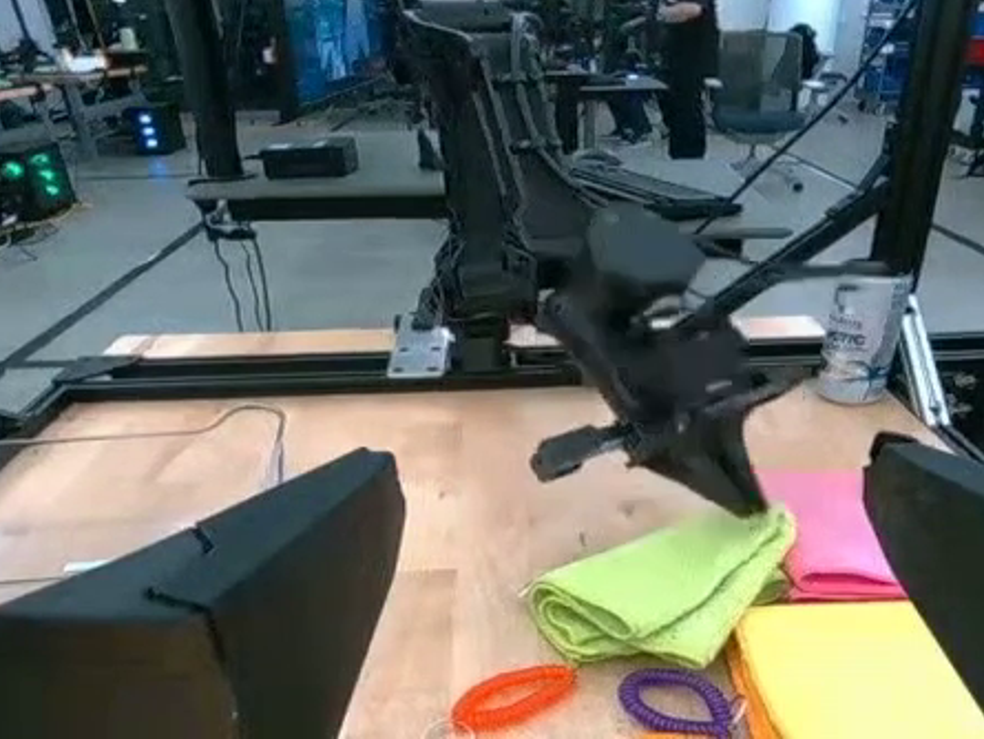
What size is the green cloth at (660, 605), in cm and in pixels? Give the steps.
Actual size ~ 14.6 cm
Edges: (551, 642), (779, 565)
Size in pixels = sqrt((779 - 551)**2 + (642 - 565)**2) = 241 px
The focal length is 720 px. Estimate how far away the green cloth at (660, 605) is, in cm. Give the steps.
Distance from the camera = focal length * actual size / size in pixels = 720 * 14.6 / 241 = 43.6 cm
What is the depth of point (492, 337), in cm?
70.7
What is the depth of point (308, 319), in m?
2.42
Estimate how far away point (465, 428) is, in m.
0.63
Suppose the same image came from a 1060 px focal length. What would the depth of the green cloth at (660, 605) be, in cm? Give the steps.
Distance from the camera = focal length * actual size / size in pixels = 1060 * 14.6 / 241 = 64.2 cm
